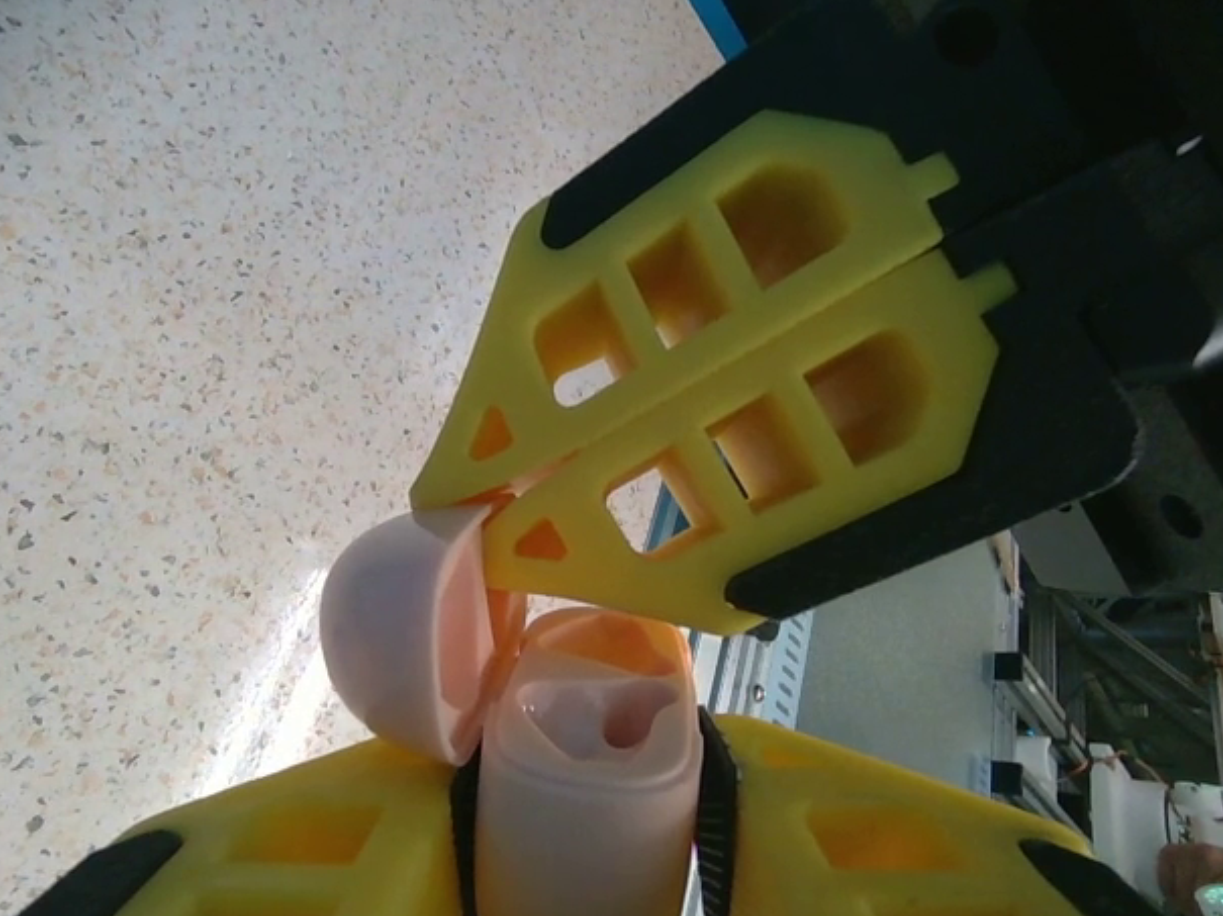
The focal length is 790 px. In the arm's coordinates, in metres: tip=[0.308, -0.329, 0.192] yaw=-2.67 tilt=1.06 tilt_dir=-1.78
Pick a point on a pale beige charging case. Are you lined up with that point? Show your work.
Pale beige charging case: pixel (583, 789)
Where the gripper would land if it went straight down: (99, 707)
Offset right in the picture: about -0.021 m (measured in the arm's xy plane; from this camera angle, the point appears right of the landing spot)
Offset up in the picture: about 0.000 m
Picture right, in the arm's axes = (cos(yaw), sin(yaw)) = (cos(-2.67), sin(-2.67)) = (-0.891, -0.454)
Picture up, in the arm's axes = (-sin(yaw), cos(yaw)) = (0.454, -0.891)
Move = offset right * picture right + offset up * picture up = -0.021 * (-0.891, -0.454) + 0.000 * (0.454, -0.891) = (0.019, 0.010) m
Target = tip + move = (0.308, -0.329) + (0.019, 0.010) = (0.327, -0.319) m
Length of the move = sqrt(0.019^2 + 0.010^2) = 0.021 m
Lined up (within 0.02 m)? 0.021 >= 0.02, so no
